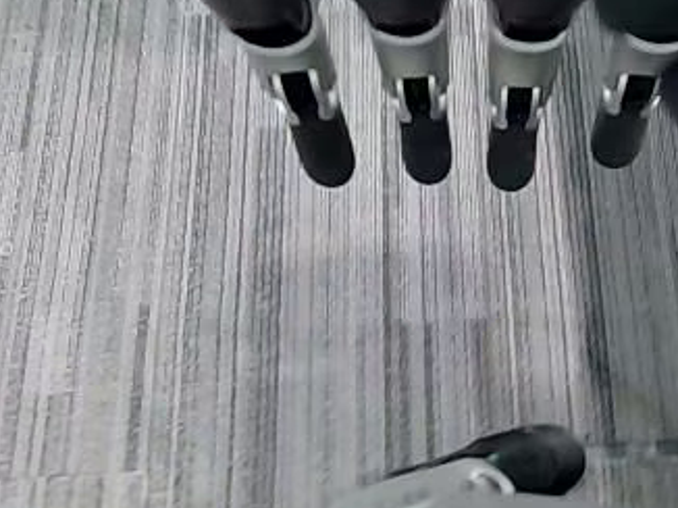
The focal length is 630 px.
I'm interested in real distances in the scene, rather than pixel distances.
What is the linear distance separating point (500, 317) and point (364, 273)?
138 mm

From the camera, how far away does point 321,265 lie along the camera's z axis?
62.7 cm

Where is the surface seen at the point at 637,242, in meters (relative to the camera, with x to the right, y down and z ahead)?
(0.295, -0.012, 0.583)

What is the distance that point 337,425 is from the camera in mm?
581

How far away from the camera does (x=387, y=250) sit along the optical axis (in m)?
0.622

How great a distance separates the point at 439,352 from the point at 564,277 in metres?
0.143

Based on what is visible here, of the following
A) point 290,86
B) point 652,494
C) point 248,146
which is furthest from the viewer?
point 248,146

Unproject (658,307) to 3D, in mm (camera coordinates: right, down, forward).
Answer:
(307, 51, 562)

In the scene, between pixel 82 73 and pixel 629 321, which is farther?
pixel 82 73

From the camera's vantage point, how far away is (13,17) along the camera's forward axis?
0.742 m

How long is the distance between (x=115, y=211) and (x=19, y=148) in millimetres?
116

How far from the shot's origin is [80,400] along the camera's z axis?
61.8 cm

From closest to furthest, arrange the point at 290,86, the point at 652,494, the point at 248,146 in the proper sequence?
the point at 290,86 → the point at 652,494 → the point at 248,146

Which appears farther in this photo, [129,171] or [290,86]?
[129,171]

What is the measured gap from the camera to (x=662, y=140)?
0.605m

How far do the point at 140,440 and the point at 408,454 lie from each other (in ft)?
0.778

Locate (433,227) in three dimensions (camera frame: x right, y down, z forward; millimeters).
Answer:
(94, -26, 621)

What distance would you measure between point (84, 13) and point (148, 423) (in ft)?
1.423

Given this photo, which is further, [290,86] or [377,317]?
[377,317]

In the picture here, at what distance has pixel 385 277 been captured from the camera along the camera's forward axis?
24.19 inches

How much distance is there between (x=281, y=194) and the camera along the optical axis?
654 millimetres

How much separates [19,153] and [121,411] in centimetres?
27.8

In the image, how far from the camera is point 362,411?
58.1cm
